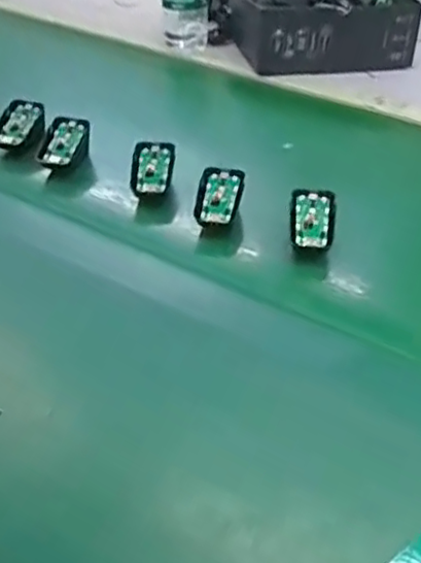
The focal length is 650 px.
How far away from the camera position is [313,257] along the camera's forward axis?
2.053 ft

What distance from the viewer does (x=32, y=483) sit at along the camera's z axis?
0.455 meters

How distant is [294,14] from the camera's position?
871 mm

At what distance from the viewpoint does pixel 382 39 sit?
3.024 feet

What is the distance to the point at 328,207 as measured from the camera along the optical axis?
2.057 ft

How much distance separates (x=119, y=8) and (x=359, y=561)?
111.3cm

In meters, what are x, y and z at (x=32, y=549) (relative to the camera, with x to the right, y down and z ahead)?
(-0.117, 0.176, 0.434)

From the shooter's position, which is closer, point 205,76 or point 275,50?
point 275,50

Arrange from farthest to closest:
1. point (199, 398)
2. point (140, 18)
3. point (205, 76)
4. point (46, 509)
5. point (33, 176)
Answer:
point (140, 18) > point (205, 76) > point (33, 176) > point (199, 398) > point (46, 509)

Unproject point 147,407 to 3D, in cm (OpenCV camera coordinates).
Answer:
(-4.6, 9.4, 48.7)

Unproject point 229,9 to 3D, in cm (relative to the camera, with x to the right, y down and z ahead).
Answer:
(3.0, -43.0, 103.3)

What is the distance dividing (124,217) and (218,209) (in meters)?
0.113

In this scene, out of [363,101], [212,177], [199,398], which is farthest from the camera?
[363,101]

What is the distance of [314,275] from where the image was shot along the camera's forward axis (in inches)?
24.35

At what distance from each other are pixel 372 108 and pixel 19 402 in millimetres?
604

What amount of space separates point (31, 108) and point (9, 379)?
40.0 centimetres

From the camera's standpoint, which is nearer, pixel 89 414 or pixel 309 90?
pixel 89 414

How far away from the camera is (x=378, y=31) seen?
2.996 feet

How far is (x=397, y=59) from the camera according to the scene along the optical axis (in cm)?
94.2

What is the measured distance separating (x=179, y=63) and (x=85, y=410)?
2.300ft

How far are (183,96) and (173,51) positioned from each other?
6.8 centimetres

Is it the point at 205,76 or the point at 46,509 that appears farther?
the point at 205,76

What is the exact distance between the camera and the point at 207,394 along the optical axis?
1.642 ft
